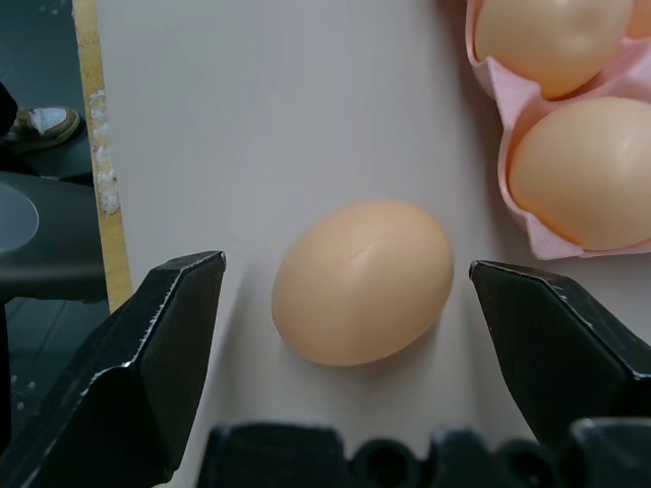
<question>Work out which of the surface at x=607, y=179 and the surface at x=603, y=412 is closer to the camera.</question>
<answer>The surface at x=603, y=412 is nearer the lens.</answer>
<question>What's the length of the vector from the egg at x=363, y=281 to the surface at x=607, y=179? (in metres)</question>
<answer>Best guess: 0.061 meters.</answer>
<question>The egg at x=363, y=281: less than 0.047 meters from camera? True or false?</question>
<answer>False</answer>
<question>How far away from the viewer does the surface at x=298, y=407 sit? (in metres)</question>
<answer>Depth: 0.110 meters.</answer>
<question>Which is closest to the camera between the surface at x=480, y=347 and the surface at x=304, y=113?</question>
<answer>The surface at x=480, y=347, by the look of it.</answer>
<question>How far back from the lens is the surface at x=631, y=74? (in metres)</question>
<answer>Around 0.110 meters.</answer>
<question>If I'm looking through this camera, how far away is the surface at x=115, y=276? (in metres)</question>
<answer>Close to 0.128 meters.</answer>
